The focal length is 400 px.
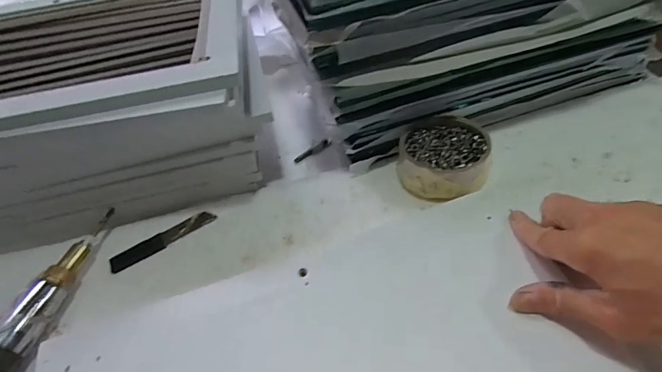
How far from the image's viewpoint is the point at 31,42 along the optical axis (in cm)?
56.5

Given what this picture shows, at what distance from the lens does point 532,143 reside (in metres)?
0.429

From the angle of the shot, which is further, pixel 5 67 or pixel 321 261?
pixel 5 67

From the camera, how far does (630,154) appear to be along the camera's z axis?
0.396m

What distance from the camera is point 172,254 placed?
37.6cm

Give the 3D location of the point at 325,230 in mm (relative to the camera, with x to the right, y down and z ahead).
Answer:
(-5, 42, 377)

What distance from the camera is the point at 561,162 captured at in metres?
0.403

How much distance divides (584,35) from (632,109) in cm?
11.8

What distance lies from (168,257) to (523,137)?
15.11 inches

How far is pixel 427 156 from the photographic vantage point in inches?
15.33

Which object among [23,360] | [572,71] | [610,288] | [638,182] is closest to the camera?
[610,288]

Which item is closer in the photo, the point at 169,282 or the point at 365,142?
the point at 169,282

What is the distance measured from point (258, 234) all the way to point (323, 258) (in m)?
0.070

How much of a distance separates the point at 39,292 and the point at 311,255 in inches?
8.98

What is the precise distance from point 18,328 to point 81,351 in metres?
0.057

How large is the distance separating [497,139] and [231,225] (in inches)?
11.64

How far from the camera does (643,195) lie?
359 millimetres

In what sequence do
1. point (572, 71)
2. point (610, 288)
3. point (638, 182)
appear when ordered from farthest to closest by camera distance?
point (572, 71) > point (638, 182) > point (610, 288)

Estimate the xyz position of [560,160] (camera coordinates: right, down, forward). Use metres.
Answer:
(0.231, -0.025, 0.407)

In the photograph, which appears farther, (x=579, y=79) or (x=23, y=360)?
(x=579, y=79)

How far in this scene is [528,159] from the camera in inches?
16.24

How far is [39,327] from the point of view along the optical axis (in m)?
0.328

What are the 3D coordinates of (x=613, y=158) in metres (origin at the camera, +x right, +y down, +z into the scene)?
(0.277, -0.027, 0.395)
